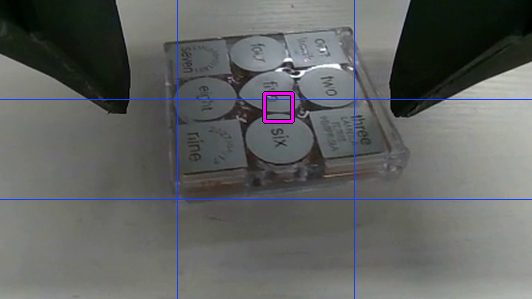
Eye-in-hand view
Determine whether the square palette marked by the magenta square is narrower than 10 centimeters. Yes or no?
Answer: Yes
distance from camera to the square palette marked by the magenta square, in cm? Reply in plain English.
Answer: The square palette marked by the magenta square sits about 14.8 centimeters away.
